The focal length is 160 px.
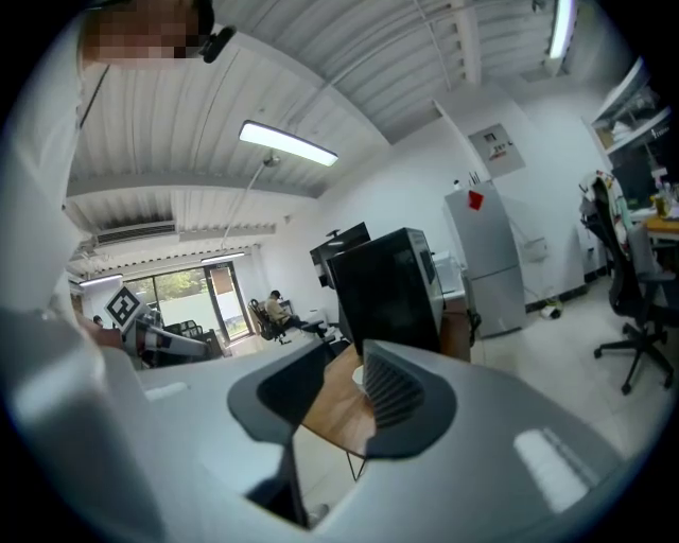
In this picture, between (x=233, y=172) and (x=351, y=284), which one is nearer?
(x=351, y=284)

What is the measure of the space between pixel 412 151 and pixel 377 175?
63.2cm

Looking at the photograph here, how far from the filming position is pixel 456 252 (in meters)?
1.730

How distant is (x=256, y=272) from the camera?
5051 mm

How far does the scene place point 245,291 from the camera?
15.746ft

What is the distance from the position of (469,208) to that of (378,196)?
1381mm

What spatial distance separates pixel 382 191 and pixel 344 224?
88.1cm

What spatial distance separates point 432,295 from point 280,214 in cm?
400.0

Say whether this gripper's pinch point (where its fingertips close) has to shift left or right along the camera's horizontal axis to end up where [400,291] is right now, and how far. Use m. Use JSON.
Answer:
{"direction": "right", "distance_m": 0.205}

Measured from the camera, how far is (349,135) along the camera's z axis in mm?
1833

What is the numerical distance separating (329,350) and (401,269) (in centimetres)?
87.1

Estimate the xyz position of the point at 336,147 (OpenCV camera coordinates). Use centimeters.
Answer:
(-8.5, -177.3, 203.8)

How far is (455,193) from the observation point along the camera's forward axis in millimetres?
1215

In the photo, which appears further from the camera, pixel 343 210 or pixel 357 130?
pixel 343 210

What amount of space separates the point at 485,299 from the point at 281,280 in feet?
15.049

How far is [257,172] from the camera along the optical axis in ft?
5.812

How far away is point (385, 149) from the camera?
206.6 centimetres

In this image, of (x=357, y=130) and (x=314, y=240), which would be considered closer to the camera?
(x=357, y=130)

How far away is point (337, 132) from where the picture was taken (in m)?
1.730

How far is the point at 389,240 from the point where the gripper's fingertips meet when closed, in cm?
46.4

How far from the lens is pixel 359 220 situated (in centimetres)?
257.0

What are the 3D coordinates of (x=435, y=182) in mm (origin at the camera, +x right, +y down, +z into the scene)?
(1196, -1085, 1737)

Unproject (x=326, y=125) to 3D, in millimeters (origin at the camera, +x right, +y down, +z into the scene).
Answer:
(-203, -1758, 1582)

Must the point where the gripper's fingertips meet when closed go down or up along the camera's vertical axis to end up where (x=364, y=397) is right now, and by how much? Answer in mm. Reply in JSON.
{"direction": "down", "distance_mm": 375}

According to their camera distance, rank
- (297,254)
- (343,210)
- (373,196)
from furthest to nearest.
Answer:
(297,254) > (343,210) > (373,196)

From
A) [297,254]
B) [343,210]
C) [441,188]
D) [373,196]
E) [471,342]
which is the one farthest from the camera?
[297,254]

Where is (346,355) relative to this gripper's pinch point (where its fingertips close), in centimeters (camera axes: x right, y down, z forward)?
(2.6, 40.0, 64.2)
